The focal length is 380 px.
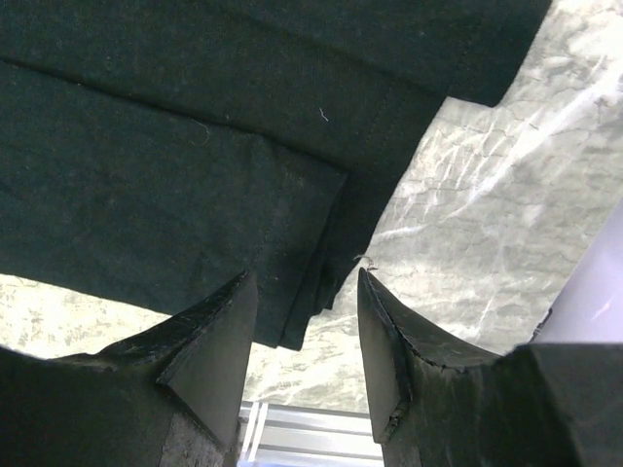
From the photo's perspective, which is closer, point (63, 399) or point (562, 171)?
point (63, 399)

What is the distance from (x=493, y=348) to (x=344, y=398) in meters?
0.095

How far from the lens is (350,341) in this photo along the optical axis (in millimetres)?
213

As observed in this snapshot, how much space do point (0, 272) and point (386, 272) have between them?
181mm

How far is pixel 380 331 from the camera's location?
90mm

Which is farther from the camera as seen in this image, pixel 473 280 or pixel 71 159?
pixel 473 280

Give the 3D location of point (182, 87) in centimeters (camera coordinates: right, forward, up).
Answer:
(-5.1, 14.1, 5.3)

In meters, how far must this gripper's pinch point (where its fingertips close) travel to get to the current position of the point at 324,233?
0.025

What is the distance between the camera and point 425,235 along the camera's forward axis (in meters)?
0.176

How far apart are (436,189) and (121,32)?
13.3 centimetres

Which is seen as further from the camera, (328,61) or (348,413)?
(348,413)

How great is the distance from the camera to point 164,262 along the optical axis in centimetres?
17.4

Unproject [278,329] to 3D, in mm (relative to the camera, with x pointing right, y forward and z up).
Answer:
(-19, 176, -45)

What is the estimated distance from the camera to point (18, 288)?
0.192 meters

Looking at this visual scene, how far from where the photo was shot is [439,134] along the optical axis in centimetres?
15.1

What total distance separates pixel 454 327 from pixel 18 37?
0.744 ft

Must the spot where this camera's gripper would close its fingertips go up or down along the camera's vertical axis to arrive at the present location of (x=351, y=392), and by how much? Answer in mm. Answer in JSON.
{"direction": "down", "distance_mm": 82}

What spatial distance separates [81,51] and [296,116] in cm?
7.9

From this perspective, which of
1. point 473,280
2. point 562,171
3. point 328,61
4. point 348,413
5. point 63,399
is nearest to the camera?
point 63,399

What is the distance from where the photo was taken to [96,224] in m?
0.166

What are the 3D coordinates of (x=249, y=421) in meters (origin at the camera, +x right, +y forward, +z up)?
(-0.047, 0.254, -0.127)

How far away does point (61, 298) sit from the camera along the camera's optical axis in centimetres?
19.6

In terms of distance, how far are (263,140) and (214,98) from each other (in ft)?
0.077

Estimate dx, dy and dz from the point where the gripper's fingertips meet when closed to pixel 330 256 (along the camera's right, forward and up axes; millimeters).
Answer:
(10, 29, 7)

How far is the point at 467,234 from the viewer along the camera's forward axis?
0.575ft

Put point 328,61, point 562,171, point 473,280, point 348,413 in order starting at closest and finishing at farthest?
point 328,61 → point 562,171 → point 473,280 → point 348,413

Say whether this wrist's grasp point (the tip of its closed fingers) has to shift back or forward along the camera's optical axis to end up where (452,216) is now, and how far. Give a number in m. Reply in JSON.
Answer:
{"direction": "forward", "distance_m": 0.021}
